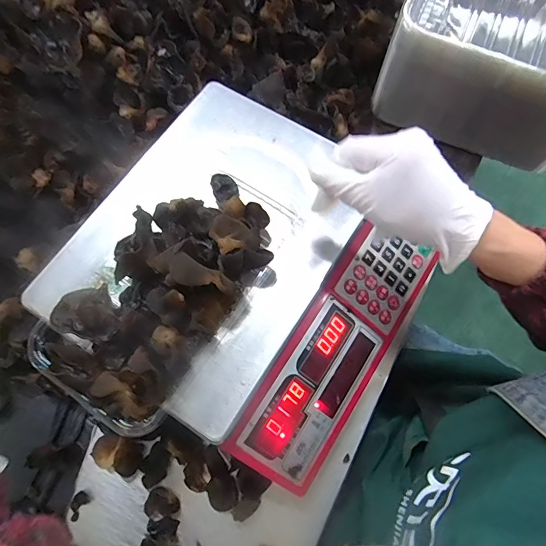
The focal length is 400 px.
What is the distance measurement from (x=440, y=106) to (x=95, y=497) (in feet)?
1.856

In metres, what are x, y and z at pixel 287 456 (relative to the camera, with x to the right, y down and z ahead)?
(0.013, 0.164, 0.358)

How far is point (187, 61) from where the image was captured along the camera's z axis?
45.3cm

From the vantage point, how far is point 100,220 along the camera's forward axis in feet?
1.247

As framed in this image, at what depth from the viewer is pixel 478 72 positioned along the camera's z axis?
41.2 centimetres

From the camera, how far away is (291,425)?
0.363m

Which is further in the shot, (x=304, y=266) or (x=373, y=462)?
(x=373, y=462)

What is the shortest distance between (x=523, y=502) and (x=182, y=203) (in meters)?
0.315

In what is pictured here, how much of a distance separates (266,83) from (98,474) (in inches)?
17.65

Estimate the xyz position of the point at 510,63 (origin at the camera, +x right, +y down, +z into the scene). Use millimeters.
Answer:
(231, -204, 390)

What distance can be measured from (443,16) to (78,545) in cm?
65.8

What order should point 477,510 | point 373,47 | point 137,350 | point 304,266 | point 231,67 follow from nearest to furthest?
point 477,510 < point 137,350 < point 304,266 < point 231,67 < point 373,47

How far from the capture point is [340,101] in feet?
1.597

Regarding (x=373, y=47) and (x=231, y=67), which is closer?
(x=231, y=67)

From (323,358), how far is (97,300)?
20.6cm

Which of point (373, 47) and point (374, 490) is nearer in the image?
point (374, 490)

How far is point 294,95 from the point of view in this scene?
0.463 metres

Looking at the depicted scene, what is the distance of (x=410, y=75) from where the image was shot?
45.1 centimetres

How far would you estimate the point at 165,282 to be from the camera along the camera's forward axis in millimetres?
323

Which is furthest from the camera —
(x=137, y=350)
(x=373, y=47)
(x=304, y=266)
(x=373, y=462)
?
(x=373, y=47)

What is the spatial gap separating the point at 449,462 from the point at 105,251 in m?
0.331

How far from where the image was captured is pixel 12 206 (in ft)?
1.412

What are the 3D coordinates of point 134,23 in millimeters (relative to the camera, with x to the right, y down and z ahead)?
(-155, -279, 448)
